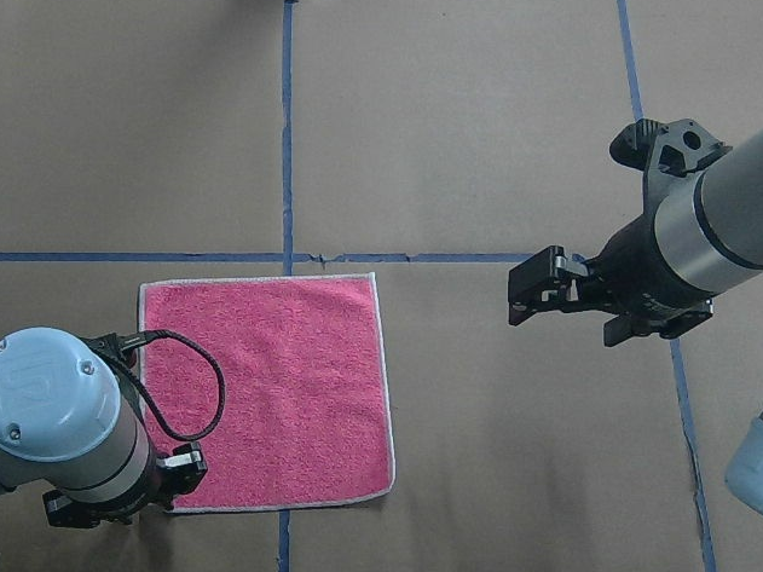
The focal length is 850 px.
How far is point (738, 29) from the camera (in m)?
1.014
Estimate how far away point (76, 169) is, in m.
0.932
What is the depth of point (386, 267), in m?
0.893
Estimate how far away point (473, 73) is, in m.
0.982
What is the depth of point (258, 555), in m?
0.788
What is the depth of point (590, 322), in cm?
87.5
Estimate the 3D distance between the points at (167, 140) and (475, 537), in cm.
54.0
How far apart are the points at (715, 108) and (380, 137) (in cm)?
38.9
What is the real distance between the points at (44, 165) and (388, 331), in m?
0.424
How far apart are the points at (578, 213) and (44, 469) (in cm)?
65.4
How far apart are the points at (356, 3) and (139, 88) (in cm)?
28.3
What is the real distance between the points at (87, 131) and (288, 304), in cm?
31.0
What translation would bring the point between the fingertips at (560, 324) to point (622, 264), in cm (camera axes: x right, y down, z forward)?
0.1, -3.7, -13.9
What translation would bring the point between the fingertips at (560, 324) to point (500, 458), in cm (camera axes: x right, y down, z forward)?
-3.1, 12.7, 9.2
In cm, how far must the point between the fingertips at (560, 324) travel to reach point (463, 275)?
18.0
